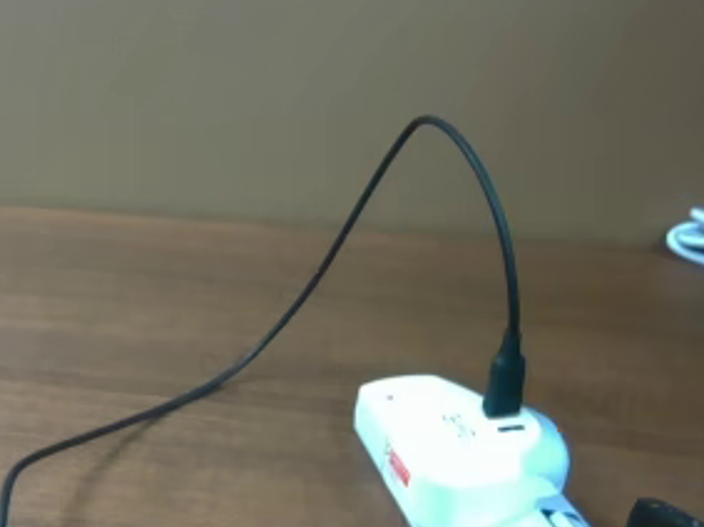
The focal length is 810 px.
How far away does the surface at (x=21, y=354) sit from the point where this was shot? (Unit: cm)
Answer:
42.9 cm
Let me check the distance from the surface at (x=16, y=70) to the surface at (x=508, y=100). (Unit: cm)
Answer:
36.0 cm
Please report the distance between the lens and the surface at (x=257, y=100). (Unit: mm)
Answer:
586 mm
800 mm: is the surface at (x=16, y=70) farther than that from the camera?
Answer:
no
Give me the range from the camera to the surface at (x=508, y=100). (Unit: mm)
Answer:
600 mm
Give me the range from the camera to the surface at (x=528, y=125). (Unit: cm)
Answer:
60.9 cm
